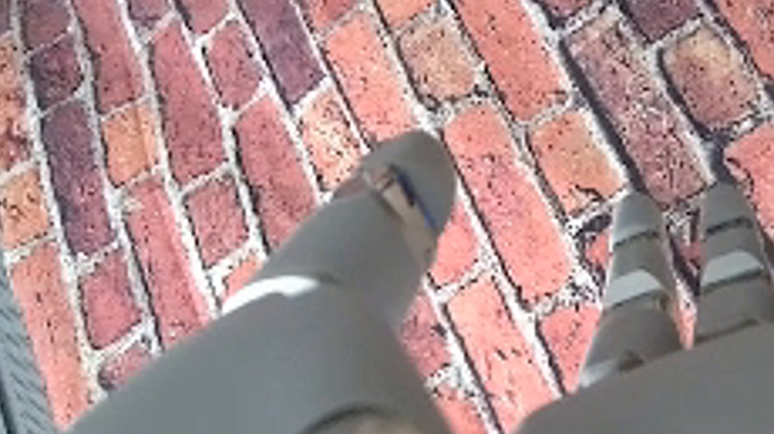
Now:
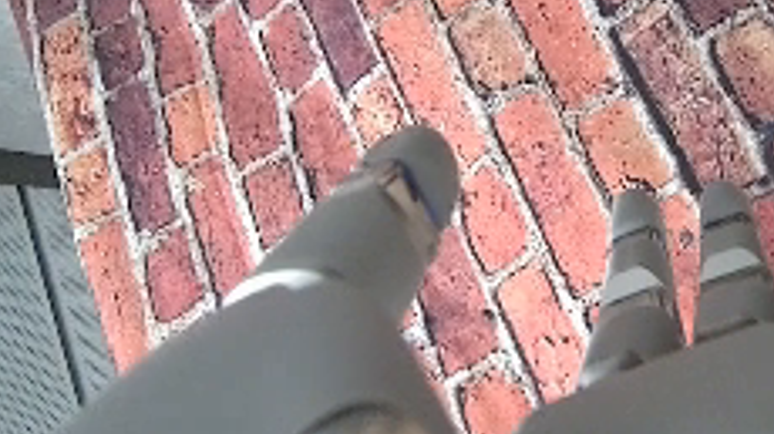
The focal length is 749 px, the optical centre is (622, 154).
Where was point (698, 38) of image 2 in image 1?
[646, 49]
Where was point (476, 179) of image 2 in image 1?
hidden
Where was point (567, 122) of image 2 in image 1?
[516, 133]
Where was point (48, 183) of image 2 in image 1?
out of view
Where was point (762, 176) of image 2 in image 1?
[710, 184]
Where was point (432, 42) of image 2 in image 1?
[379, 55]
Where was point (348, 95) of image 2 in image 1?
[294, 110]
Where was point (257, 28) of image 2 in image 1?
[200, 44]
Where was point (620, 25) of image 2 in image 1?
[570, 36]
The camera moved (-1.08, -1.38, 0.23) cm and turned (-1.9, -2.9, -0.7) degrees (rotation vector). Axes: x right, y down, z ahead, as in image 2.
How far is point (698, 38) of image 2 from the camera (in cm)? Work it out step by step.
In image 1: (646, 49)
Lens distortion: small, but non-square pixels can throw off triangulation
Estimated depth ≈ 66.4 cm
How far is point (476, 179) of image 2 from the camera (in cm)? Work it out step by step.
In image 1: hidden, so can't triangulate
Estimated depth ≈ 70.3 cm
